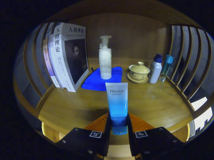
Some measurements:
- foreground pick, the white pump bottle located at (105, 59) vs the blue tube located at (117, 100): the blue tube
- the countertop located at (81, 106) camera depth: 18.9 cm
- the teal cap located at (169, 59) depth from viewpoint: 20.5 cm
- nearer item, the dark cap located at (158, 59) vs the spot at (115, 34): the dark cap located at (158, 59)
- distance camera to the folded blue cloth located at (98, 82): 25.1 cm
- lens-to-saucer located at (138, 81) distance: 25.5 cm
